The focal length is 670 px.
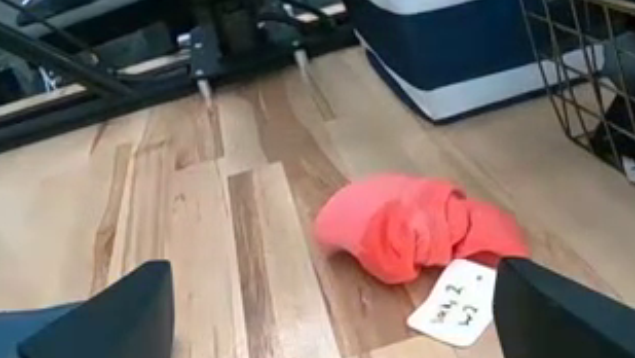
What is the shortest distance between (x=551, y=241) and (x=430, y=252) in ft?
0.231

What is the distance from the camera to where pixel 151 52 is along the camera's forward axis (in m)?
1.121

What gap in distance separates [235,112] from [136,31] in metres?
0.524

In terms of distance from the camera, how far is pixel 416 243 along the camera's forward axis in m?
0.345

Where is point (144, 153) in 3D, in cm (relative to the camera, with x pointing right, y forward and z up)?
(-16.6, 63.2, 2.5)

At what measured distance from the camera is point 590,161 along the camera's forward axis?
0.426m

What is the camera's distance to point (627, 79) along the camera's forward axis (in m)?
0.358

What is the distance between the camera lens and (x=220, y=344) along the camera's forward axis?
35.4 cm

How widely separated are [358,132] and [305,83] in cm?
15.2

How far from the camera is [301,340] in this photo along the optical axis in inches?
13.47

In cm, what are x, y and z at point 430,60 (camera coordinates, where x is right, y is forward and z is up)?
(8.0, 48.3, 8.5)

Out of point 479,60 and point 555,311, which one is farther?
point 479,60

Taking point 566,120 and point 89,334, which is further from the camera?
point 566,120

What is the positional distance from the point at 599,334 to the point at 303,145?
0.479m

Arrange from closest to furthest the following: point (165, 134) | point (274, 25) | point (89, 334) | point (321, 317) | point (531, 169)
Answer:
point (89, 334) → point (321, 317) → point (531, 169) → point (165, 134) → point (274, 25)

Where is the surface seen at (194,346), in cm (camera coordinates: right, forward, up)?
(-6.7, 35.7, -9.0)

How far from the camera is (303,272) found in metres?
0.394

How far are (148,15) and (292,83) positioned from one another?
20.07 inches

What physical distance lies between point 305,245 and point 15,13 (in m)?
0.866

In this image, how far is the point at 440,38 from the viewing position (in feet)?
1.544

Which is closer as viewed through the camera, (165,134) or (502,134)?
(502,134)

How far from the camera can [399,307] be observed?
346 mm

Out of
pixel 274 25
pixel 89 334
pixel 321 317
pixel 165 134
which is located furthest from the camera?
pixel 274 25
